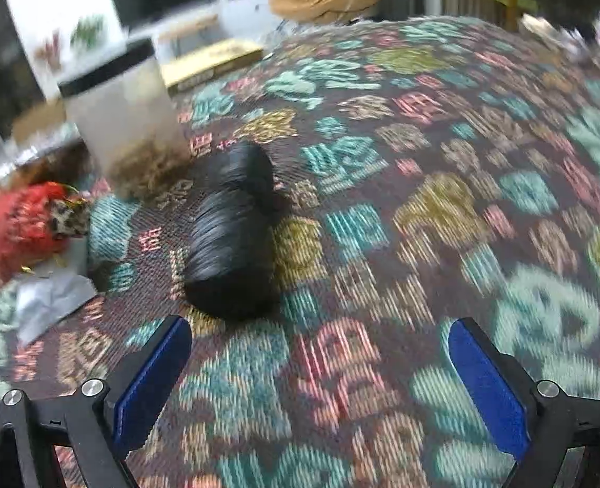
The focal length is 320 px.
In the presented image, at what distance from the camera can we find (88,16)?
181.6cm

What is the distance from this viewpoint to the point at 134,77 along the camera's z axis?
18.8 centimetres

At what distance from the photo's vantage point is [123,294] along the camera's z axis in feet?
0.619

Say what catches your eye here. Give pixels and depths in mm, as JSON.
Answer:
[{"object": "black lid", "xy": [109, 68], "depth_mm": 171}]

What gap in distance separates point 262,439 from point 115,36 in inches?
122.42

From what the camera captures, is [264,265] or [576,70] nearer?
[264,265]

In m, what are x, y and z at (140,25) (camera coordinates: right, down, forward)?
(-1.393, -1.822, 2.046)

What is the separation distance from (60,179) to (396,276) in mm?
348

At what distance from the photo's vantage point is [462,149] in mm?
221

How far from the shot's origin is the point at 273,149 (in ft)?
0.848

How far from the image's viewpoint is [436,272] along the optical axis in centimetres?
15.9

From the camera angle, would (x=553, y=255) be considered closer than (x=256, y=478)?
No

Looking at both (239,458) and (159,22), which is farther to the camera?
(159,22)

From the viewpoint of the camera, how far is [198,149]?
0.280m

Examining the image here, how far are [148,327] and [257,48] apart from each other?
1.355 ft

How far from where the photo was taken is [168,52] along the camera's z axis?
2158mm

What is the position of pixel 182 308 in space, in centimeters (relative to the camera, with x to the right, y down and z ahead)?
(-6.7, 3.7, 17.5)

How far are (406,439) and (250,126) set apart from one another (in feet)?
0.907
